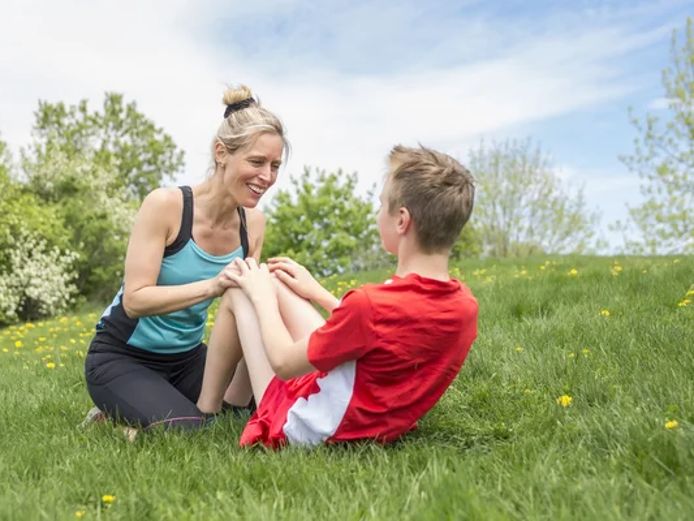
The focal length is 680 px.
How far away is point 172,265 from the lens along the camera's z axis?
406 cm

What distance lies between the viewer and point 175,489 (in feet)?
8.68

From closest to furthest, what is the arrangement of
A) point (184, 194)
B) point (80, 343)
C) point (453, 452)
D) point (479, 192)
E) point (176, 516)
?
point (176, 516) < point (453, 452) < point (184, 194) < point (80, 343) < point (479, 192)

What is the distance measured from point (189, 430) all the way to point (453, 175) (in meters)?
1.92

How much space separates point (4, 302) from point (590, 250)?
23227mm

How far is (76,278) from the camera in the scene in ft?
90.9

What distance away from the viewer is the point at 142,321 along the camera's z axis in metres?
4.14

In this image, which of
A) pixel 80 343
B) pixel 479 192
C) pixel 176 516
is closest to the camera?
pixel 176 516

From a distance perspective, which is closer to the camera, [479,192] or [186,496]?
[186,496]

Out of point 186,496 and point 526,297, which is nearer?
point 186,496

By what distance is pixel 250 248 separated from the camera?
177 inches

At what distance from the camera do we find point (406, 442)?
310 centimetres

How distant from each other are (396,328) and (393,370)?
22 cm

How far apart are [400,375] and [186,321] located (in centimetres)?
177

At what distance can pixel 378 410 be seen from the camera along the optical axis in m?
3.00

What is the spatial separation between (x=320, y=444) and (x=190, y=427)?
90 cm

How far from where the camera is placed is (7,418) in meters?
4.16

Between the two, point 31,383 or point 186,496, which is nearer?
point 186,496

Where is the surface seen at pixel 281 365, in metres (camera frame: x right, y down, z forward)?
(-0.28, 0.45, 2.96)

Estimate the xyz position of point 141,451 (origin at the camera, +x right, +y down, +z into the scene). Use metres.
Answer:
(-0.95, 0.89, 3.18)

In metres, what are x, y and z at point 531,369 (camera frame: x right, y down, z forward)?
(1.06, 0.63, 3.89)

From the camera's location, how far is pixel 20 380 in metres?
5.80

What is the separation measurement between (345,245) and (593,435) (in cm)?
2874
